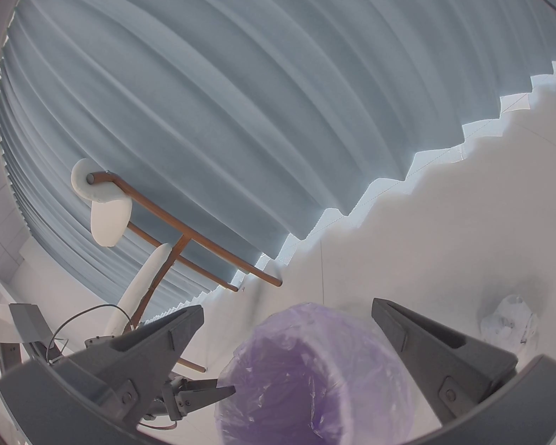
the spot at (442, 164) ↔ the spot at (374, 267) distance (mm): 389
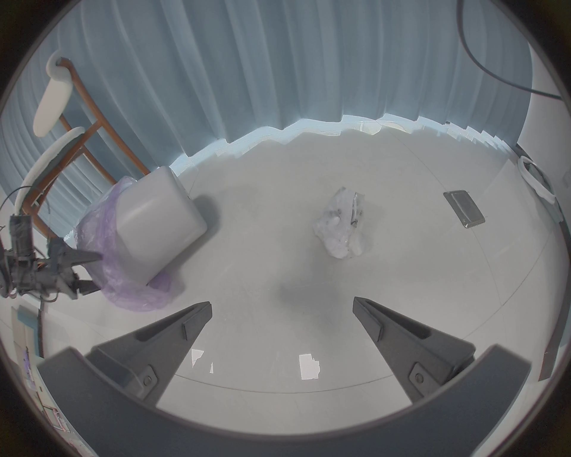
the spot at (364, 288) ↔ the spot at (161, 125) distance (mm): 917
